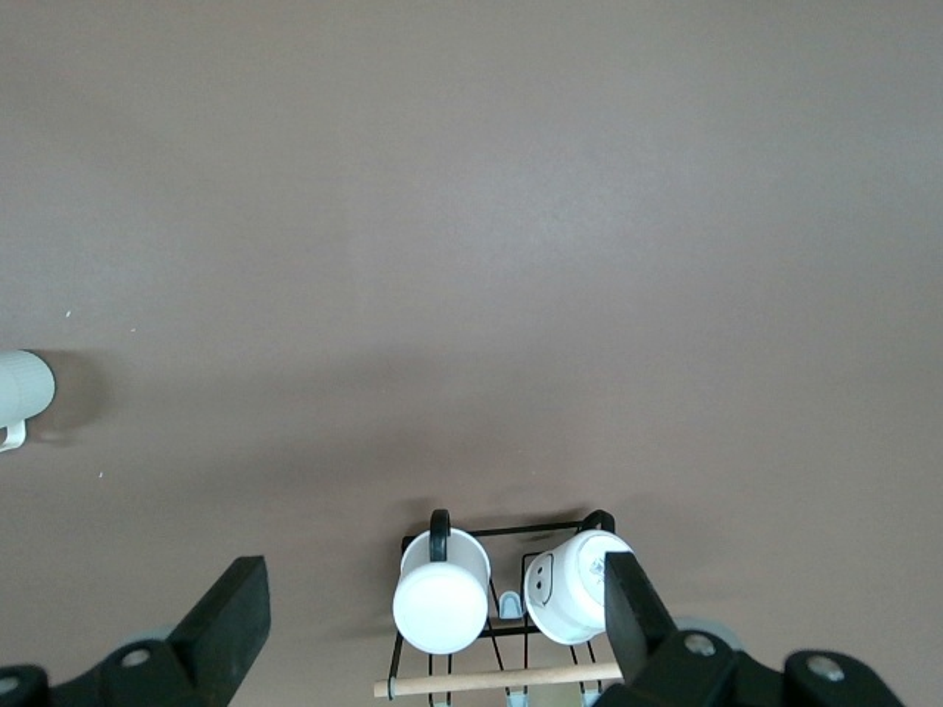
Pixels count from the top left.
> Is 36 inches more than the distance from the fingertips to the cup located at <439, 600>?
yep
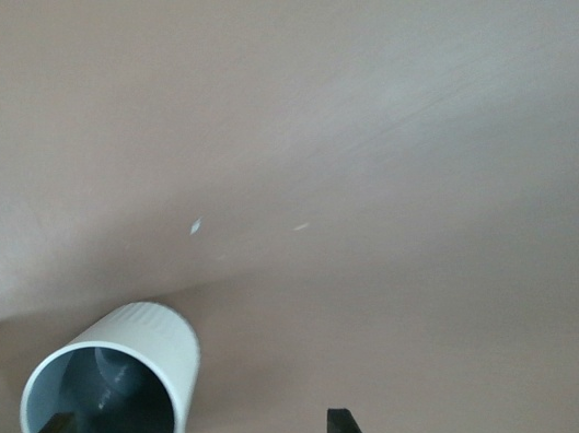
> Is 3 inches more than the distance from the fingertips to the cup?
nope
